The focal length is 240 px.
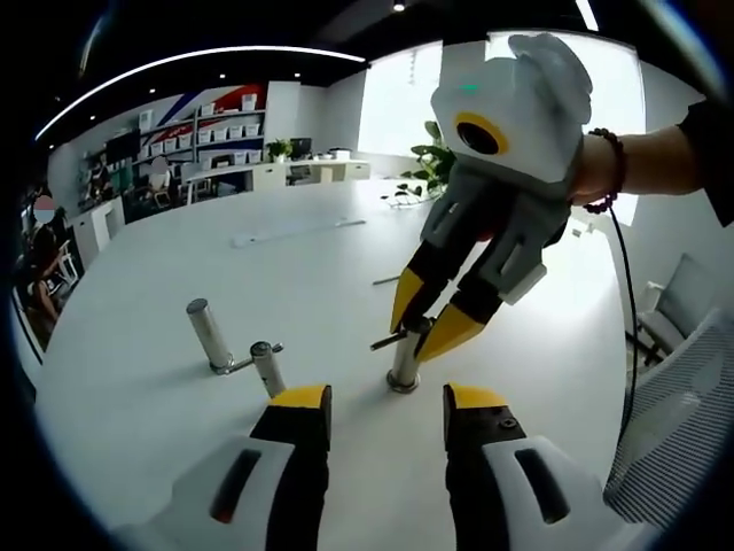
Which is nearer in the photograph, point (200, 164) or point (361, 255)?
point (361, 255)

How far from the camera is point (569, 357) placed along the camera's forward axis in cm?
20.9

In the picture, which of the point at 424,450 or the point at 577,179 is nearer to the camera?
the point at 577,179

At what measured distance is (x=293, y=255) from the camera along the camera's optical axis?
0.37 m

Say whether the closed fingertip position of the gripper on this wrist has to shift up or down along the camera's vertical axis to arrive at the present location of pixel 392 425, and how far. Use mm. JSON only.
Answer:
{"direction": "down", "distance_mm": 45}

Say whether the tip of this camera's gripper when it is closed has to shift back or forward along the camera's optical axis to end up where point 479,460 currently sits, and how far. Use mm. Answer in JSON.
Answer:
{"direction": "back", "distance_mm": 65}

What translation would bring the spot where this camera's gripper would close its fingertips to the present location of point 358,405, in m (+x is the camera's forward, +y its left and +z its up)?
(0.047, 0.021, -0.035)

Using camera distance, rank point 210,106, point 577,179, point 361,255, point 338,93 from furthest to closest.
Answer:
point 338,93, point 210,106, point 361,255, point 577,179

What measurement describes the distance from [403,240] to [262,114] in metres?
5.24

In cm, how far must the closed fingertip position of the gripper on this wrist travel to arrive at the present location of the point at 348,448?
6.1

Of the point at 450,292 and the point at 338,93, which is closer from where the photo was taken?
the point at 450,292

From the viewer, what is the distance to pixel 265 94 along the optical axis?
356.0cm

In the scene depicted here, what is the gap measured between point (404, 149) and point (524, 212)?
141.65 inches

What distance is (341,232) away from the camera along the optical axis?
0.47 metres

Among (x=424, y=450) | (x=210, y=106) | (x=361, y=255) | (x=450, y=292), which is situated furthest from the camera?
(x=210, y=106)

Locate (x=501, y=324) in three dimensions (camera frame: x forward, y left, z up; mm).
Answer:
(260, -143, -53)

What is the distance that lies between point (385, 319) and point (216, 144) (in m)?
5.23

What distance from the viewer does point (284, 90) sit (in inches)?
146.79

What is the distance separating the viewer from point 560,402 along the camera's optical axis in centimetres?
15.9

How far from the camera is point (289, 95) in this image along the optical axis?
3.86 metres

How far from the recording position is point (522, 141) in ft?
0.26

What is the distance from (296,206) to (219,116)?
4831 millimetres

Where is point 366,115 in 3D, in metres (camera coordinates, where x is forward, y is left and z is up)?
(3.605, 0.269, 2.916)

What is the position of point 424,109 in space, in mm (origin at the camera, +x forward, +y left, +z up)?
(2697, -594, 2322)

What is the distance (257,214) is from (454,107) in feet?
1.99

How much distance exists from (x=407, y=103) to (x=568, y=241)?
3282 millimetres

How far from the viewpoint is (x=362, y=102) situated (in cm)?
357.9
